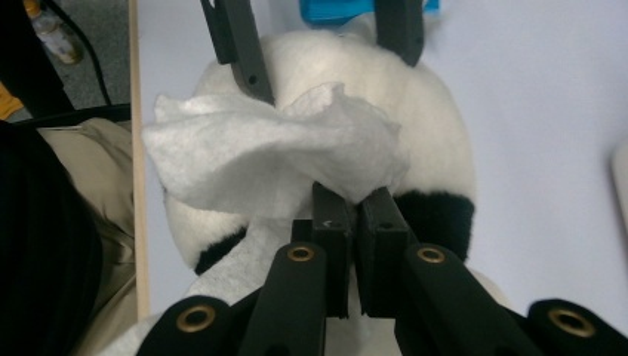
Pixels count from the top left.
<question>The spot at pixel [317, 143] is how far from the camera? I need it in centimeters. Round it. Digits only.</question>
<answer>8</answer>
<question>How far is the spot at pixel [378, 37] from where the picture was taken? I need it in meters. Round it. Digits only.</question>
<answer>0.15</answer>
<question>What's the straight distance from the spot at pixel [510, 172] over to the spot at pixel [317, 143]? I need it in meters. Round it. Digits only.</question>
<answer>0.23</answer>
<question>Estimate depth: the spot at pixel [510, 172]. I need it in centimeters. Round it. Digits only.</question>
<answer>25</answer>
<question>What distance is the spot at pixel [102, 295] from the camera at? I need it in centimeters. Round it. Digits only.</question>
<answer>30</answer>
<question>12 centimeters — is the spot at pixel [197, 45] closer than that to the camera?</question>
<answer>No</answer>
